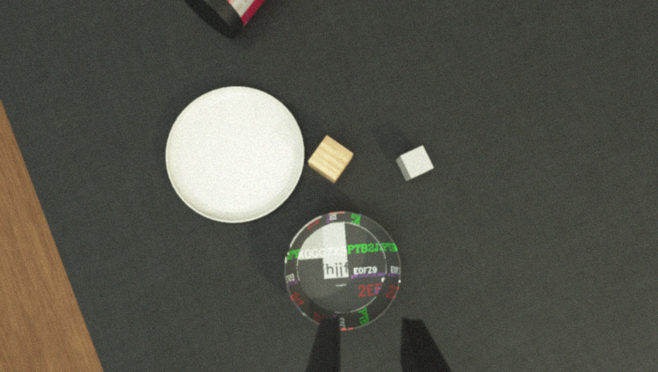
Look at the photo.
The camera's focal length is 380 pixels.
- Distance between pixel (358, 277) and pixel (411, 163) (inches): 4.9 in
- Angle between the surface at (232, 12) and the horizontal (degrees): 60 degrees
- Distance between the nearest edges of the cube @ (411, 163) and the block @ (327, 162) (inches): 1.8 in
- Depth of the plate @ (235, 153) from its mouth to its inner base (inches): 0.3 in
